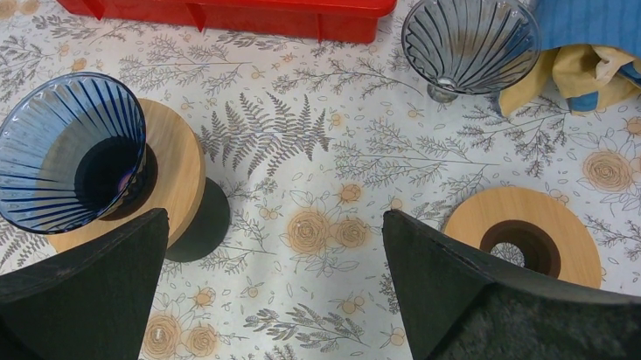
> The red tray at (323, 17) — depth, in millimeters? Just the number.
386
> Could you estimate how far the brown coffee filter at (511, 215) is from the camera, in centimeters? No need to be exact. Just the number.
32
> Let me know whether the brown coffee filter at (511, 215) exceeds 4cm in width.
yes
